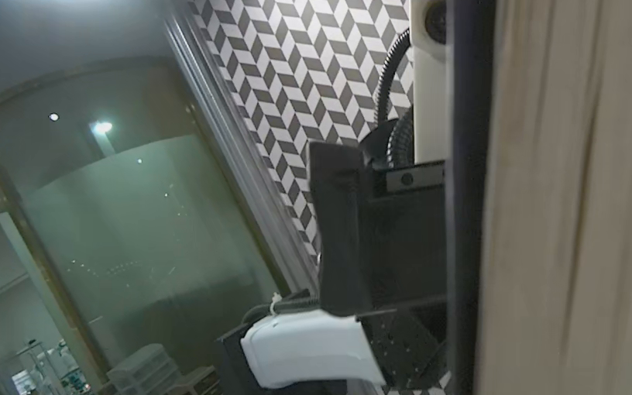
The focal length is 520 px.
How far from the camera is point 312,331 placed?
0.468m

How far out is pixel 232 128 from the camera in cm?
81.6

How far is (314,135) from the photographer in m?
0.764

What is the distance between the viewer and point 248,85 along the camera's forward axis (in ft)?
2.626

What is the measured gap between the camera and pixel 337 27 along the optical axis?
704mm

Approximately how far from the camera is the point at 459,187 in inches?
2.31

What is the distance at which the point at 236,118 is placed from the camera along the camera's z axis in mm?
819

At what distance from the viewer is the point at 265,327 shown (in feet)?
1.655

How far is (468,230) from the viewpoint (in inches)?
2.31

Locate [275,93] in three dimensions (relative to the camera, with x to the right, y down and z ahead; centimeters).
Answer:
(-4.8, -13.8, 78.0)

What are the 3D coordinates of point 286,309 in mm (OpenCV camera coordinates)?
(-18, 91, 500)
